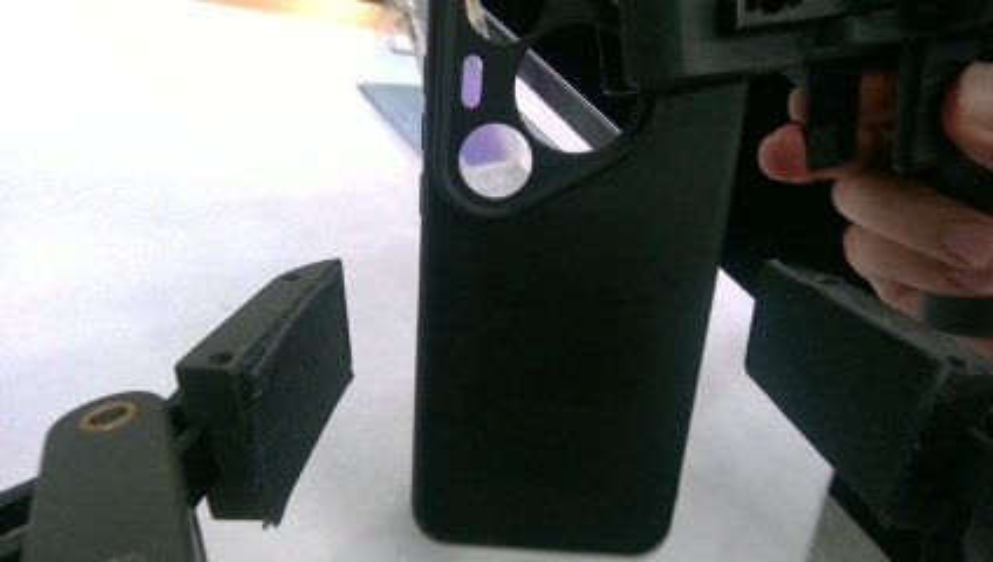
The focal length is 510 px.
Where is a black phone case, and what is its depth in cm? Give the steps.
Position in the image: (570, 265)
Edge pixels: (423, 269), (713, 281)
Span in the image = √((713 − 423)² + (281 − 269)²) = 290 px
Real span ≈ 7.4 cm
Distance = focal length × real span / span in the image = 510 × 7.4 / 290 = 13.0 cm
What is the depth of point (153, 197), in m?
0.222
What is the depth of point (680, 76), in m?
0.105
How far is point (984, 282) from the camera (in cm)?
13.7
